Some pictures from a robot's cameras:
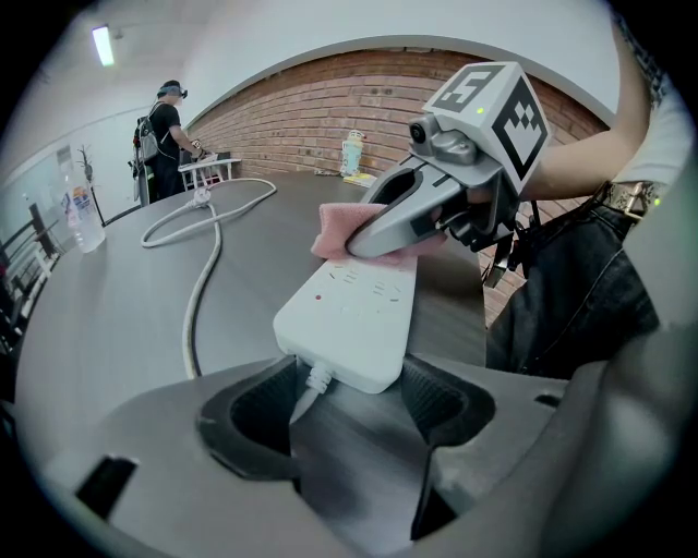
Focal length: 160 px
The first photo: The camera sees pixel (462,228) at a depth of one hundred forty-one millimetres.
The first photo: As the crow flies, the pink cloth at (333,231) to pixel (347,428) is one hundred forty-one millimetres.
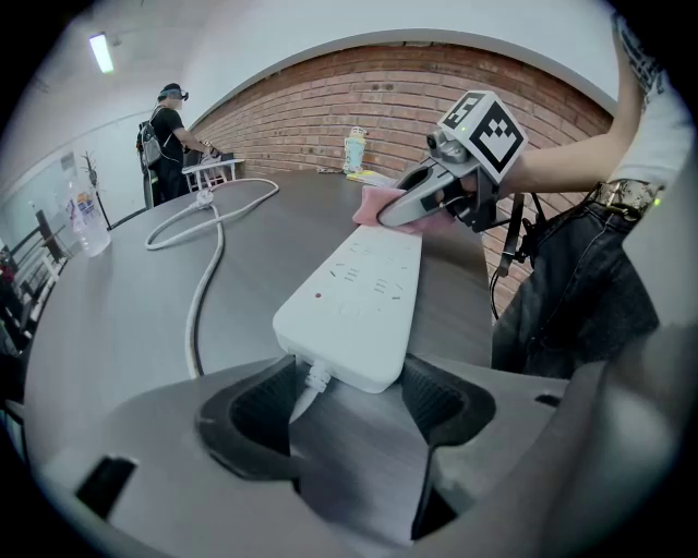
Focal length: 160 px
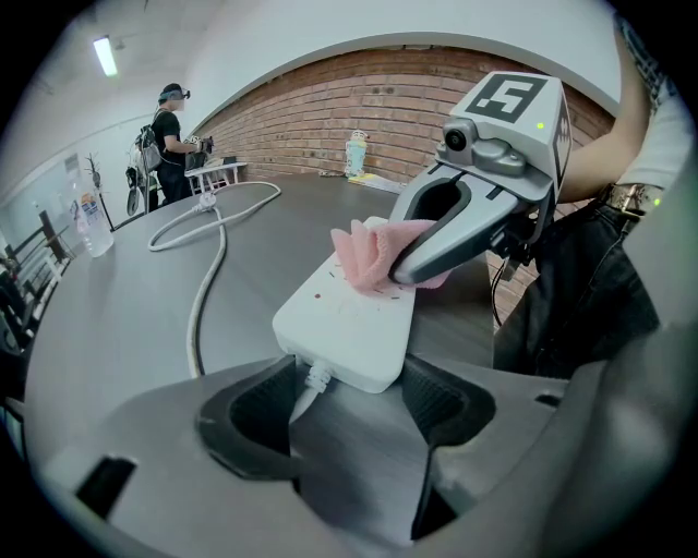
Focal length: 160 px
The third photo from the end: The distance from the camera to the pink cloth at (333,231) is one hundred thirty-three millimetres.
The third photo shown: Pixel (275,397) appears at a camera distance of sixty-two millimetres.
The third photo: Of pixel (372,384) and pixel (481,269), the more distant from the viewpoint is pixel (481,269).
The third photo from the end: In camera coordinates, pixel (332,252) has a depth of one hundred forty-seven millimetres.
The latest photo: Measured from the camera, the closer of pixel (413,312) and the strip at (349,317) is the strip at (349,317).
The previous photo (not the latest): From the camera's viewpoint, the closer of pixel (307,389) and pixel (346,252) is pixel (307,389).
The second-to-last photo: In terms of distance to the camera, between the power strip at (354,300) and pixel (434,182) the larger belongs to pixel (434,182).
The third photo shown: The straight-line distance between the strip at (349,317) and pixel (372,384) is forty-three millimetres.
